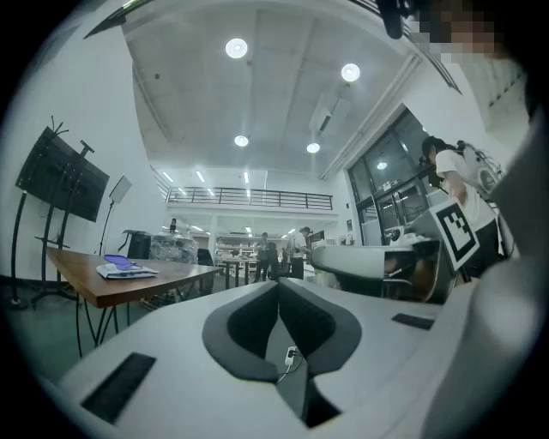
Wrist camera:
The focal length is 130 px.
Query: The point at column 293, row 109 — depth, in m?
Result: 3.64
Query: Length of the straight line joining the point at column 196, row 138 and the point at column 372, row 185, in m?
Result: 6.94
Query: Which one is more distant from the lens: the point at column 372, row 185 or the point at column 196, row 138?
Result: point at column 196, row 138
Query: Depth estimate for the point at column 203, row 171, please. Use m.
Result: 6.00
